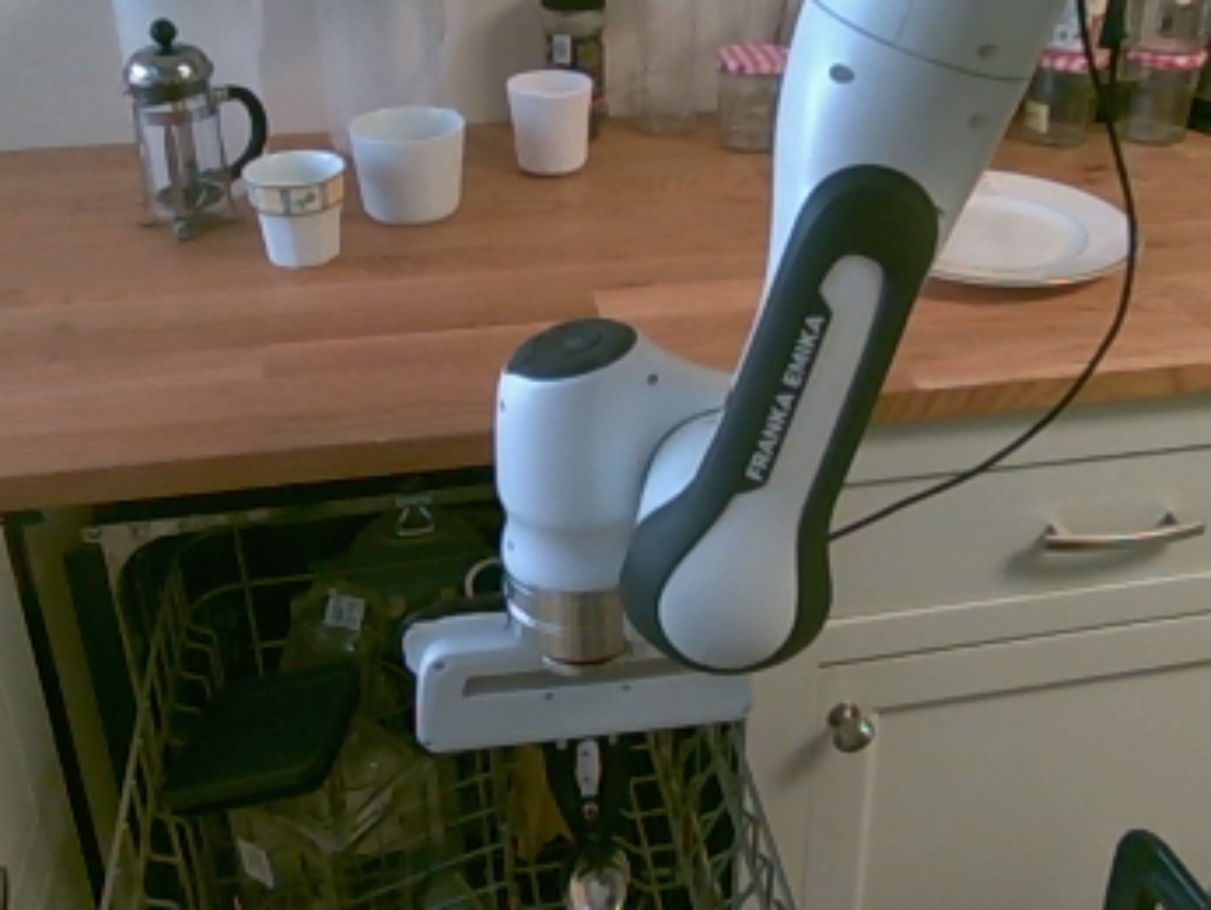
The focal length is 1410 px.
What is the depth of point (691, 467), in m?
0.691
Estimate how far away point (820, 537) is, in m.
0.645
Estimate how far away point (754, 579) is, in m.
0.642
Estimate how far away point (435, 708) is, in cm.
80.4
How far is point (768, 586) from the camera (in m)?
0.643
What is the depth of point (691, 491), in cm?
65.2
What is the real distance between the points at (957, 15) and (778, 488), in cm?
22.2
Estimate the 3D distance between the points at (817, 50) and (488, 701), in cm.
41.9
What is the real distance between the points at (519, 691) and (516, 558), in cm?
9.5
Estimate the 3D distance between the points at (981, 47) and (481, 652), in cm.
43.2
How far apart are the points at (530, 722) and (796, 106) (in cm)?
40.0
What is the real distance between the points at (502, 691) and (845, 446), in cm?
29.2
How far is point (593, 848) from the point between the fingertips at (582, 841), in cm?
1.4
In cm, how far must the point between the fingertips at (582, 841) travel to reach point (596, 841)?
1.7
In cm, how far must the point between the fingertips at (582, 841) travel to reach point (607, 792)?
5.2
